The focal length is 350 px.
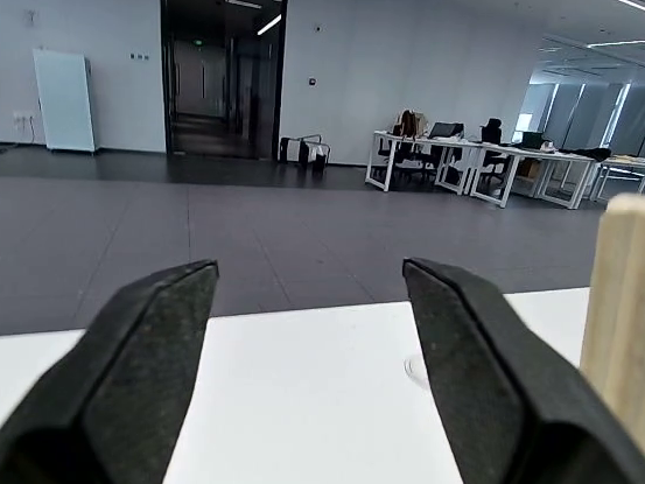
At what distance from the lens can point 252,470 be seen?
25.2 centimetres

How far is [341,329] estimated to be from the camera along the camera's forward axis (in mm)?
443

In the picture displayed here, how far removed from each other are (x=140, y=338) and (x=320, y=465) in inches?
9.90

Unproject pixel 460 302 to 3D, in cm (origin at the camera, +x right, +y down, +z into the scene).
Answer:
(2.6, 1.2, 6.6)

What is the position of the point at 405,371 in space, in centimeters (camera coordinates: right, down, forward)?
(9.1, 14.2, 37.7)

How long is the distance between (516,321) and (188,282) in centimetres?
6.8

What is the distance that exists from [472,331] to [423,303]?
0.022 m

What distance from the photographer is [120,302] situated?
0.223 feet

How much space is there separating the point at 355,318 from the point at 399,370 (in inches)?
4.17

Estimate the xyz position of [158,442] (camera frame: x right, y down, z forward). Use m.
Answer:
(-0.031, 0.038, 0.067)

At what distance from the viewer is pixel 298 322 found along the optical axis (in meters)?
0.447

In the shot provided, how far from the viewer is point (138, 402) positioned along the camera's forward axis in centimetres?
6.1

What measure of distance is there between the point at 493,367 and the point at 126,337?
0.200ft

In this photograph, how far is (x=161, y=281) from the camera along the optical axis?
0.074 metres

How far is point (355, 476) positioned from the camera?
25.5 centimetres

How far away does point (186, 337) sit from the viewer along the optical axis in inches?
3.14

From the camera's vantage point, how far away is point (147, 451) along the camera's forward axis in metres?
0.063
